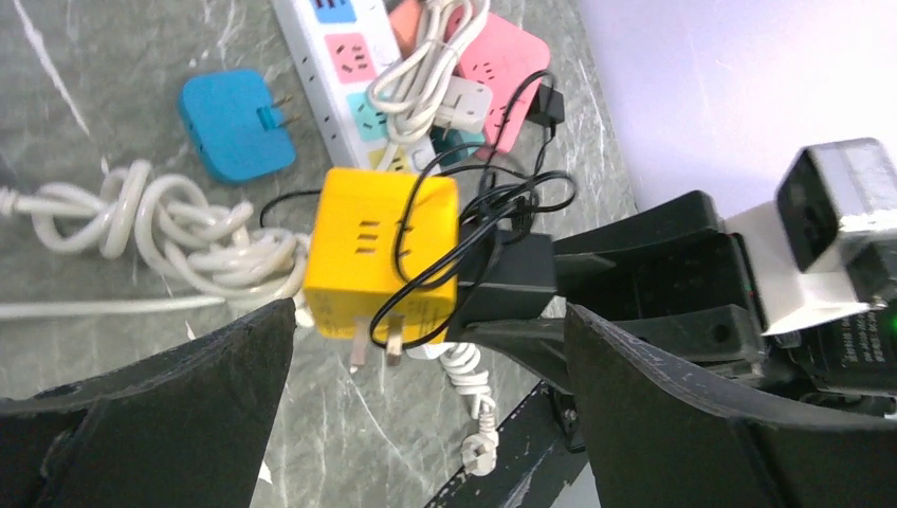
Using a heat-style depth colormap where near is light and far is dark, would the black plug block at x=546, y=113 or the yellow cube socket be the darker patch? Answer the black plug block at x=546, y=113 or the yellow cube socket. the black plug block
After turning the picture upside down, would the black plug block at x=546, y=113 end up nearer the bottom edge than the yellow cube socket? yes
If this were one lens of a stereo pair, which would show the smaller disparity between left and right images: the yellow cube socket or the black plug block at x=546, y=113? the black plug block
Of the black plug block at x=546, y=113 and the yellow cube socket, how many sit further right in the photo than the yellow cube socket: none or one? one
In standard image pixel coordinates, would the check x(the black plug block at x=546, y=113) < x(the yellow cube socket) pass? no
